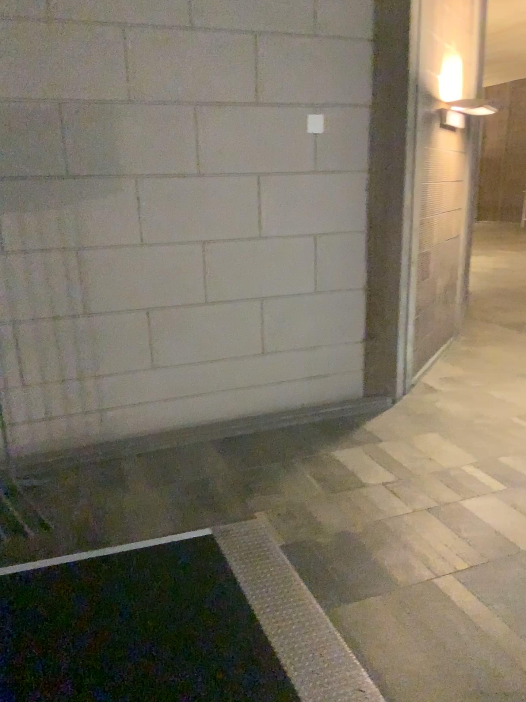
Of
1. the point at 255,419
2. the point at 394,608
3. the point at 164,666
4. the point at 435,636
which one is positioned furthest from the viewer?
the point at 255,419

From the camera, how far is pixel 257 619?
7.10ft

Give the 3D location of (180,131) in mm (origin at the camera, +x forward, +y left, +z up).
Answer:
(3479, 485, 1265)

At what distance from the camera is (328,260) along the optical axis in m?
4.05

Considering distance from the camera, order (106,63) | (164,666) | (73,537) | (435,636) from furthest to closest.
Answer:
(106,63), (73,537), (435,636), (164,666)

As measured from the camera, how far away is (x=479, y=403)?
424 centimetres

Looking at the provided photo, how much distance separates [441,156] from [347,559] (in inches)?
143

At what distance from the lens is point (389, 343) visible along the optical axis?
165 inches

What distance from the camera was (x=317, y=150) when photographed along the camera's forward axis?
3.82 metres

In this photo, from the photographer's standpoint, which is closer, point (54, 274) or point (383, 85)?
point (54, 274)

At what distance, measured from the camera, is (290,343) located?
410 centimetres

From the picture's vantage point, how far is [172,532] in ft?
8.99

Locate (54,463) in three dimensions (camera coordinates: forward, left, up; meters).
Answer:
(3.45, 1.23, -0.71)

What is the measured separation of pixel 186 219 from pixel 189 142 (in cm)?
45

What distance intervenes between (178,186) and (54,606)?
7.83ft

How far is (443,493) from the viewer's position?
119 inches

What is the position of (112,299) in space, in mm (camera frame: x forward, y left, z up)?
(3578, 920, 273)

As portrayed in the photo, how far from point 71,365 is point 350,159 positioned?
7.44 feet

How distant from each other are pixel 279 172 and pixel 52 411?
209cm

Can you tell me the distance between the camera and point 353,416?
4.07 metres

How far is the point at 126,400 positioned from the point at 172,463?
0.57m

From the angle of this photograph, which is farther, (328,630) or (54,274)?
(54,274)
